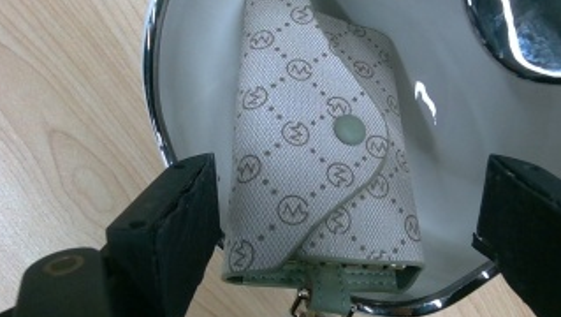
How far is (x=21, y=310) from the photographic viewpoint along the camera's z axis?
0.190 ft

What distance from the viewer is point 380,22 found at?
0.504ft

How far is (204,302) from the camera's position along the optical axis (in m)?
0.195

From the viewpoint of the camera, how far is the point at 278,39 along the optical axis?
5.17 inches

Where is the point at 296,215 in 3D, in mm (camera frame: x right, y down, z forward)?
(5, 15, 103)

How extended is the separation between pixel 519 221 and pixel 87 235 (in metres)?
0.181

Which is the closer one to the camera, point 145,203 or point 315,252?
point 145,203

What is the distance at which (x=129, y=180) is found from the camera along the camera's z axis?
0.188 metres

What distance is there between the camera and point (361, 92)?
0.415ft

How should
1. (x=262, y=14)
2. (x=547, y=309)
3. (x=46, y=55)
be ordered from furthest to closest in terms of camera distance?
(x=46, y=55), (x=262, y=14), (x=547, y=309)

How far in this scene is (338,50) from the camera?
0.464 ft

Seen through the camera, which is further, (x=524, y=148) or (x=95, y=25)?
(x=95, y=25)

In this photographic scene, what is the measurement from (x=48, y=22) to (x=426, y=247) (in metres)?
0.186

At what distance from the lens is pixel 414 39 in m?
0.149

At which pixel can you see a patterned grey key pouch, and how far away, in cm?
[319, 176], 11.0 cm

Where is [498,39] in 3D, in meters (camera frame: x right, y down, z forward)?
(0.047, -0.026, 0.078)

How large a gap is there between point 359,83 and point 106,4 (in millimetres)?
126
